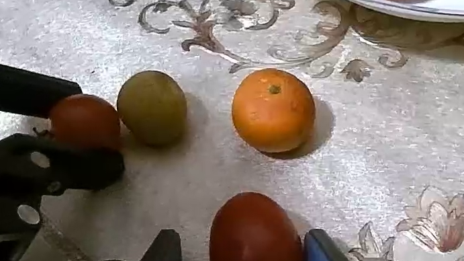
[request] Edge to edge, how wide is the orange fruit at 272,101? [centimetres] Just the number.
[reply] 3.0
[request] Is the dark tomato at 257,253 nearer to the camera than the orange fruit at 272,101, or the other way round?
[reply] dark tomato
